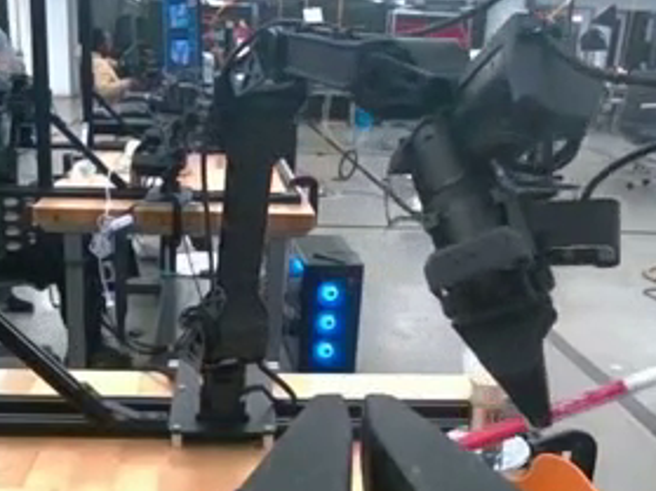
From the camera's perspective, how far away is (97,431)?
0.865m

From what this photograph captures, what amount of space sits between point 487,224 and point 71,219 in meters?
1.867

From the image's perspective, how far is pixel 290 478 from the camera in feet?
0.245

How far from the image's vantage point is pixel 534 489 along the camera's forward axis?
2.474 feet

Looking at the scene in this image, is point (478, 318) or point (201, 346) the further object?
point (201, 346)

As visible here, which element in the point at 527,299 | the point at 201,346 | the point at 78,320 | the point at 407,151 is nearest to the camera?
the point at 527,299

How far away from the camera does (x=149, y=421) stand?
34.26 inches

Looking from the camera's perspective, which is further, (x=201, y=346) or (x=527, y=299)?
(x=201, y=346)

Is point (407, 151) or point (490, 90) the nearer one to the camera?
point (490, 90)

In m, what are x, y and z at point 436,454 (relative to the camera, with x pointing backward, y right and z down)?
(-0.081, 0.011, 0.022)

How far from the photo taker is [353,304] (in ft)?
10.513

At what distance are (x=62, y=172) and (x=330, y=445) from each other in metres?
2.552

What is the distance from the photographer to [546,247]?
50.0 centimetres

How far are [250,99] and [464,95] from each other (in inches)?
10.81

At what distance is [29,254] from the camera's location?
226.6 centimetres

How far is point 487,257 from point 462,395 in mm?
616

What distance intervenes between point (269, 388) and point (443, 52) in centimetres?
53.8

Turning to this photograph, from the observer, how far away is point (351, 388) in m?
1.063

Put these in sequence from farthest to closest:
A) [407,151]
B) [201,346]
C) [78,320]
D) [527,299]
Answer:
[78,320] → [201,346] → [407,151] → [527,299]

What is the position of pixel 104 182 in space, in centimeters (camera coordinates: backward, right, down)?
(-238.3, -71.4, -20.0)

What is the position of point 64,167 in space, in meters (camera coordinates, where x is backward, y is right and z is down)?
(-2.502, -0.886, -0.259)

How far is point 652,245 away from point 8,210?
458.9 cm

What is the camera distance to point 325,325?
3180mm
